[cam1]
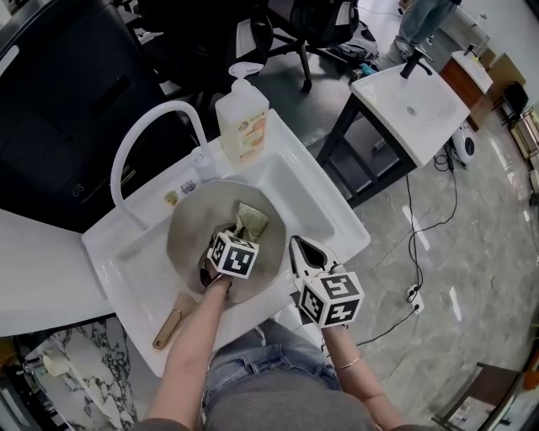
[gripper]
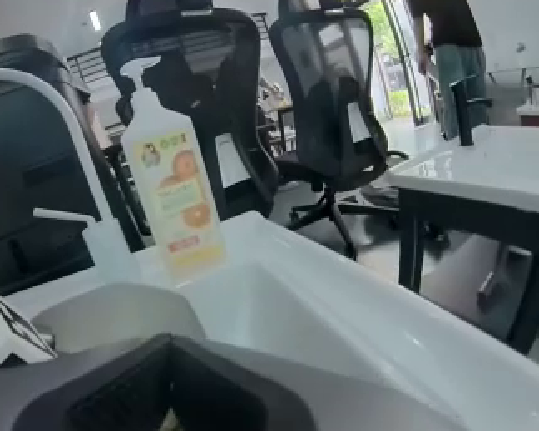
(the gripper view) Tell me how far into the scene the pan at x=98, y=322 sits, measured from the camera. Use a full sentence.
The estimated depth of the pan at x=98, y=322 from the camera is 0.265 m.
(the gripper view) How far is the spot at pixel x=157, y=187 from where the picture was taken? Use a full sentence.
Looking through the camera, the spot at pixel x=157, y=187 is about 0.290 m away.
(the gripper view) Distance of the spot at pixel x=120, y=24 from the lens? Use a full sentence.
The distance between the lens and the spot at pixel x=120, y=24 is 0.465 m.
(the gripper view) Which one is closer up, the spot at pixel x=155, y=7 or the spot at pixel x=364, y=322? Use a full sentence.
Looking at the spot at pixel x=155, y=7 and the spot at pixel x=364, y=322, the camera sits closer to the spot at pixel x=364, y=322.
